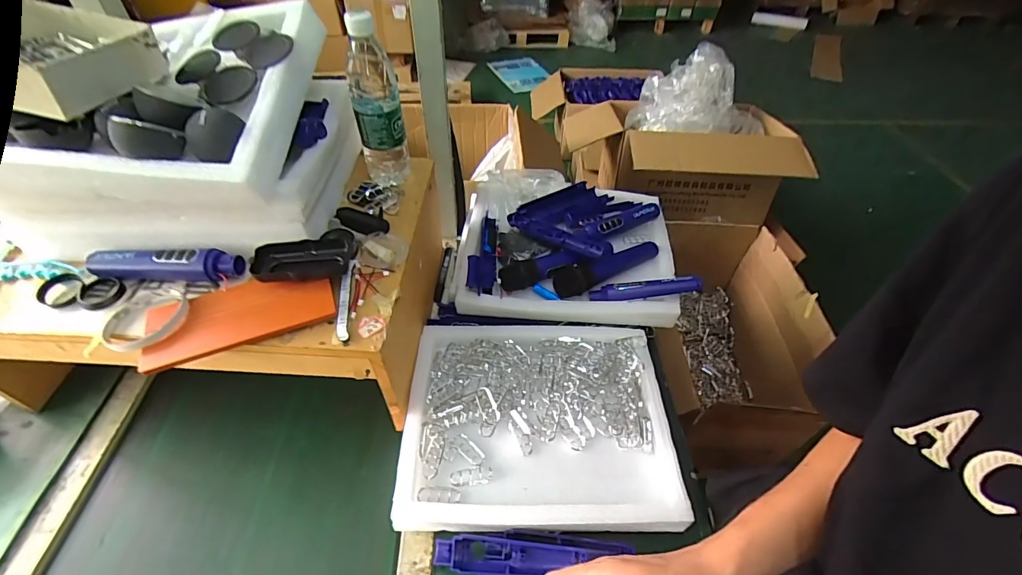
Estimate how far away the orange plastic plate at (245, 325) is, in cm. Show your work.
Endpoints: (139, 355), (335, 298)
Actual size ≈ 22.9 cm
Size in the image = √((335 − 139)² + (355 − 298)²) = 204 px
Focal length ≈ 450 px
Distance from the camera = focal length × actual size ÷ size in the image = 450 × 22.9 ÷ 204 = 50.5 cm
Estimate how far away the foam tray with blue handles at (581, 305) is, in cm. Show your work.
Endpoints: (460, 242), (673, 256)
Actual size ≈ 38.4 cm
Size in the image = √((673 − 460)² + (256 − 242)²) = 213 px
Distance from the camera = focal length × actual size ÷ size in the image = 450 × 38.4 ÷ 213 = 81.1 cm
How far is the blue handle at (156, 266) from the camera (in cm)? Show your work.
Endpoints: (85, 266), (247, 266)
Actual size ≈ 19.3 cm
Size in the image = 247 − 85 = 162 px
Distance from the camera = focal length × actual size ÷ size in the image = 450 × 19.3 ÷ 162 = 53.6 cm
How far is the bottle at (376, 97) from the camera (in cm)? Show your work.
Endpoints: (359, 9), (391, 184)
Actual size ≈ 24.5 cm
Size in the image = √((391 − 359)² + (184 − 9)²) = 178 px
Distance from the camera = focal length × actual size ÷ size in the image = 450 × 24.5 ÷ 178 = 61.9 cm
